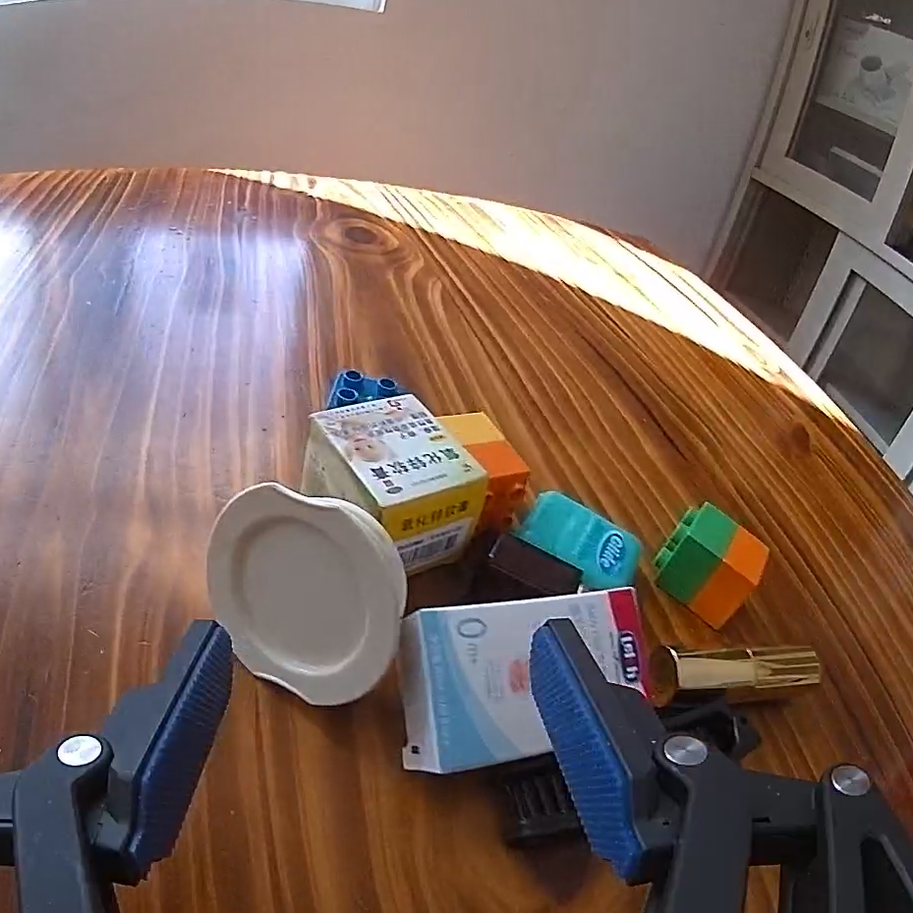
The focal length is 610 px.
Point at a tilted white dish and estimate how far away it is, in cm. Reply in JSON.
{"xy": [301, 595], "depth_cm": 16.9}
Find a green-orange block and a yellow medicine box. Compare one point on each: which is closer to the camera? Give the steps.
Green-orange block: at (712, 565), depth ≈ 21.7 cm
Yellow medicine box: at (402, 482), depth ≈ 19.1 cm
Comparison: 19.1 < 21.7
Answer: yellow medicine box
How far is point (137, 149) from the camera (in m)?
0.968
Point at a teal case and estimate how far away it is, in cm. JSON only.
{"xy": [574, 541], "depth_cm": 22.6}
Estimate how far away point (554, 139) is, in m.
1.093
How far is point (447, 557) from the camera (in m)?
0.221
